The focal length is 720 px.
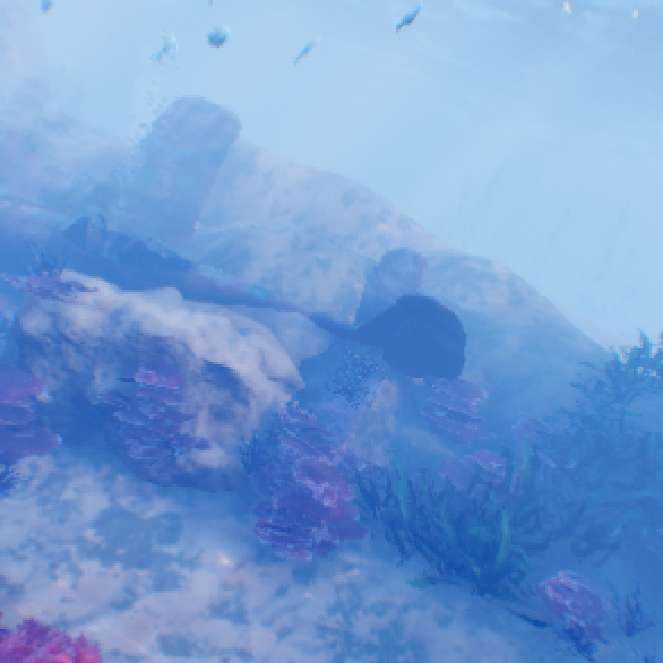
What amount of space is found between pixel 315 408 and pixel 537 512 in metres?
3.74

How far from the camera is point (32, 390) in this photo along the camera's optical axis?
982 cm

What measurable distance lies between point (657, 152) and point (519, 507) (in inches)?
2079

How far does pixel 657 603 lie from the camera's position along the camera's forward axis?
29.8ft

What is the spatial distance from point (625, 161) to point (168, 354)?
6424cm

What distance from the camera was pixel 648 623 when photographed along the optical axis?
8697 mm

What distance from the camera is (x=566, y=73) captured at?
137ft

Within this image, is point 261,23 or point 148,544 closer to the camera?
point 148,544

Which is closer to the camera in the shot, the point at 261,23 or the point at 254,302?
the point at 254,302

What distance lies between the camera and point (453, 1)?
118 feet

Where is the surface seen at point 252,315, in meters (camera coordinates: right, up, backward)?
(-1.34, 0.21, -12.69)

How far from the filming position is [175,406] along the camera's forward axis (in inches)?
410

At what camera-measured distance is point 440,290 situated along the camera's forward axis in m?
15.8

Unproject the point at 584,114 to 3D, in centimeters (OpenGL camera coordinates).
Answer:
(1790, 1498, -5118)

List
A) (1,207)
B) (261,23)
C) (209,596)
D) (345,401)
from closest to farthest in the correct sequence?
1. (209,596)
2. (345,401)
3. (1,207)
4. (261,23)

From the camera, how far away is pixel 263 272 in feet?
43.3

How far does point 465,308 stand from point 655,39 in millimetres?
21986

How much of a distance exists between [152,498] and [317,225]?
1005 centimetres

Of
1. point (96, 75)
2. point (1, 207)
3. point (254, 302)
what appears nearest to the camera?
point (254, 302)

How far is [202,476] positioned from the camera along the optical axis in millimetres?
10292

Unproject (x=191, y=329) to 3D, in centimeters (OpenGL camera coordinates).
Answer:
(-203, -2, -1077)

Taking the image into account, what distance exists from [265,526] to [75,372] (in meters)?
3.64

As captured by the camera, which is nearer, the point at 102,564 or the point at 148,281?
the point at 102,564
